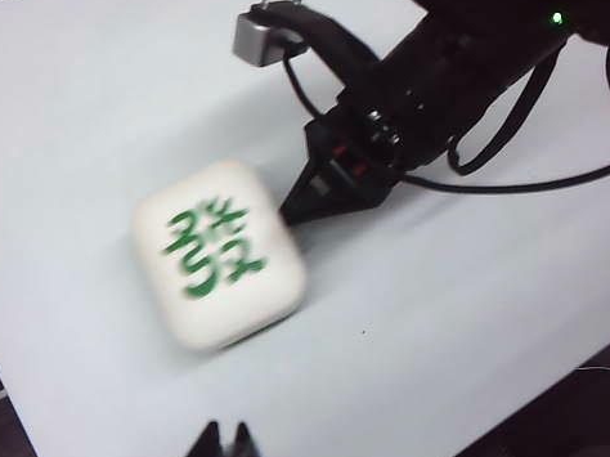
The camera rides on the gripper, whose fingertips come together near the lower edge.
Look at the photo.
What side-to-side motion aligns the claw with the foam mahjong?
left: 2.8 centimetres

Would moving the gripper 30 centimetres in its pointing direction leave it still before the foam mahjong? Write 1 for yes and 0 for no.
0

